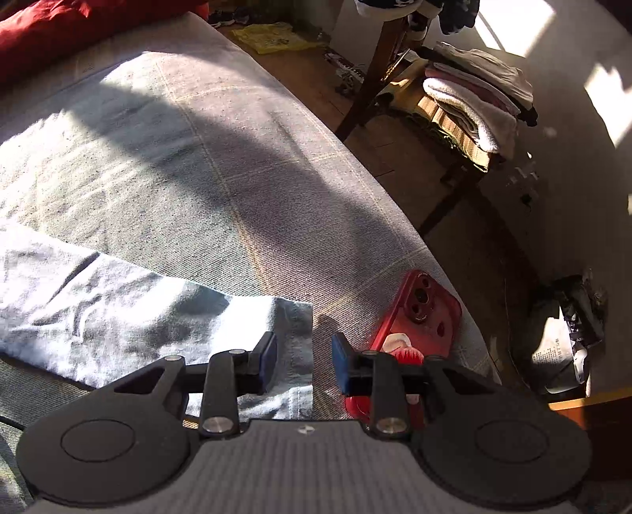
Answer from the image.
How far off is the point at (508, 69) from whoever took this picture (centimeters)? 50
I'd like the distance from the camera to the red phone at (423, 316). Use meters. 0.26
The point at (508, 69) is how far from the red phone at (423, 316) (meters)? 0.76
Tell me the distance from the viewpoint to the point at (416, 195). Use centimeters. 102
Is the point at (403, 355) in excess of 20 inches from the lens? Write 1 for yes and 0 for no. 0
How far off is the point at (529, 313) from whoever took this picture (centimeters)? 93
